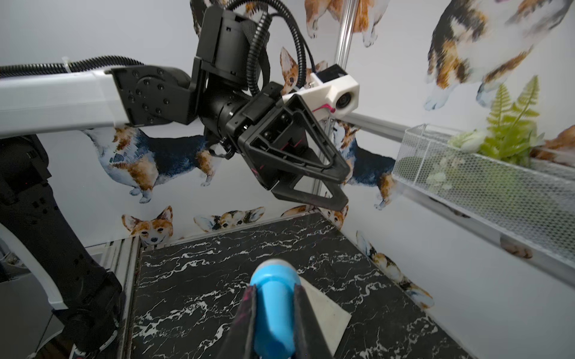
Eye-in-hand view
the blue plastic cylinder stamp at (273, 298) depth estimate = 8.4 cm
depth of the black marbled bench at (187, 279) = 57.6 cm
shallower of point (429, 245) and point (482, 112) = point (482, 112)
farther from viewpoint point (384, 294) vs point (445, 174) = point (384, 294)
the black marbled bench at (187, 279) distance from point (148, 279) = 10.6 cm
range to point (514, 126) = 32.7 cm
